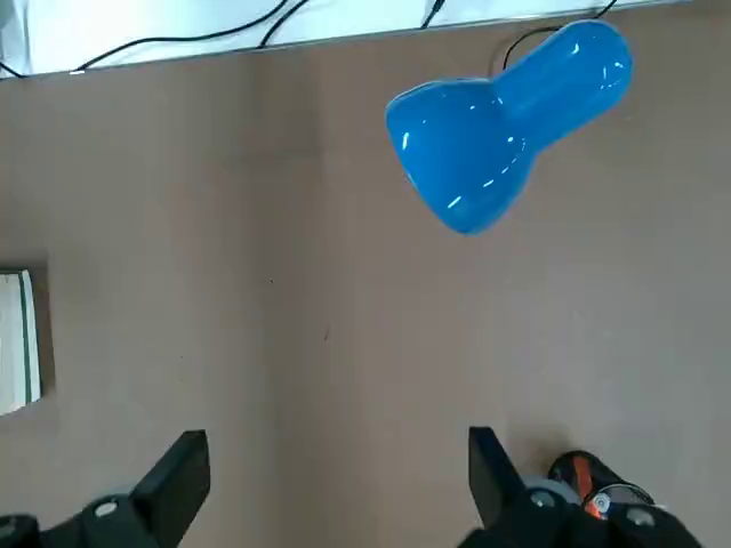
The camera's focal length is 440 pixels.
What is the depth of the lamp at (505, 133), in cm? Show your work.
Real size ≈ 12.9 cm
Edge pixels: (409, 175), (628, 81)
Size in the image = √((628 - 409)² + (175 - 81)²) = 238 px
Depth = focal length · real size / size in the image = 440 · 12.9 / 238 = 23.8 cm
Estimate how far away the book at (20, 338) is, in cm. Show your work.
Real size ≈ 17.1 cm
Edge pixels: (20, 271), (20, 408)
Size in the image = 408 - 271 = 137 px
Depth = focal length · real size / size in the image = 440 · 17.1 / 137 = 54.9 cm
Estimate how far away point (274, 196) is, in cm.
57.0
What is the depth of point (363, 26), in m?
0.572
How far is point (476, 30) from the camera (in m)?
0.567
